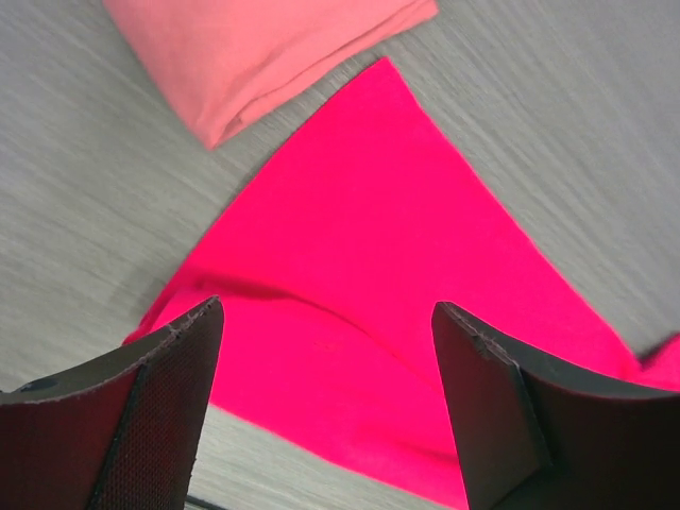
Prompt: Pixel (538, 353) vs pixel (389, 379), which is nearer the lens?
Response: Pixel (538, 353)

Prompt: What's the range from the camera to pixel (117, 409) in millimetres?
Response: 74 millimeters

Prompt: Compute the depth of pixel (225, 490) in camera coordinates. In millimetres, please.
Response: 334 millimeters

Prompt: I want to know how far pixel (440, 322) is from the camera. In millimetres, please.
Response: 140 millimeters

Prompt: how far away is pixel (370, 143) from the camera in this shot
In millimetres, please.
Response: 317 millimeters

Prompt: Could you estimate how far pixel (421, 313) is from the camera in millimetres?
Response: 357 millimeters

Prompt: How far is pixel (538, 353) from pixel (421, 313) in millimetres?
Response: 264 millimeters

